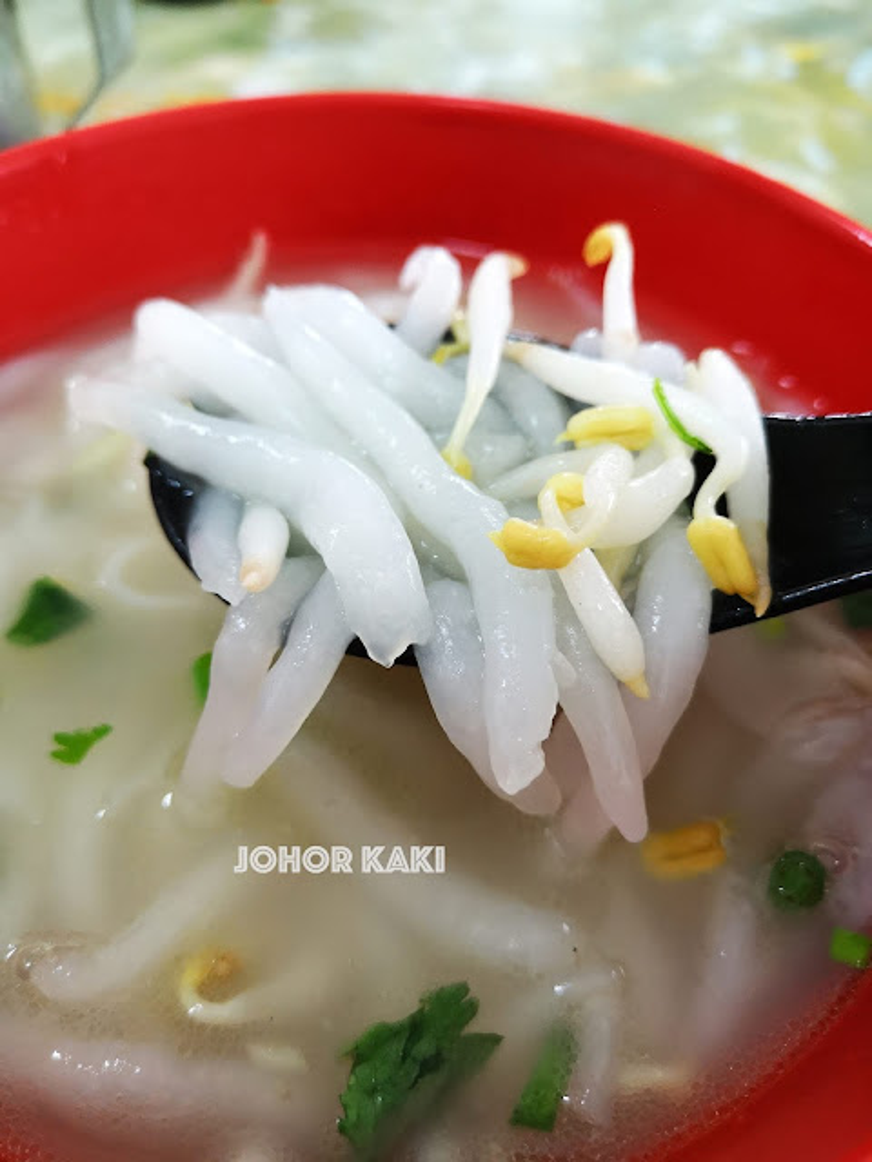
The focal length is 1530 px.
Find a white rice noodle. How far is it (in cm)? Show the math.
Location: (462, 534)
Edges: (280, 291), (542, 767)
Apparent size = sqrt((542 - 280)^2 + (767 - 291)^2) = 543 px
Real size: about 5.4 cm
Depth = focal length * real size / apparent size = 1530 * 5.4 / 543 = 15.2 cm
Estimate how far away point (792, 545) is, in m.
0.162
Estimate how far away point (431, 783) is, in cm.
16.3
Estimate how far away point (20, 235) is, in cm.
19.5
